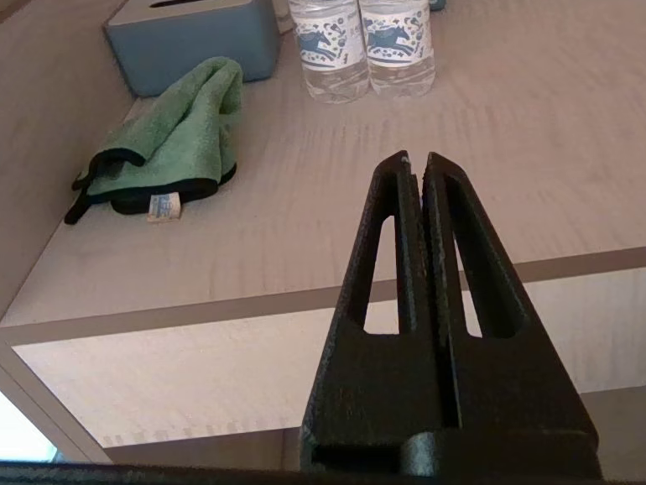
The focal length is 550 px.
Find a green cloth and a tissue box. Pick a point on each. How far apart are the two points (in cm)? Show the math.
Green cloth: pixel (167, 153), depth ≈ 44.3 cm
Tissue box: pixel (185, 23), depth ≈ 55.7 cm
Gap across the image ≈ 14.2 cm
Depth gap = 55.7 - 44.3 = 11.4 cm
Straight-line distance = √(gap across the image² + depth gap²) = √(14.2² + 11.4²) = 18.2 cm
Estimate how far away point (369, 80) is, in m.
0.545
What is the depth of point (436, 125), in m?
0.493
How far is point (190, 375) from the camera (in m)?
0.398
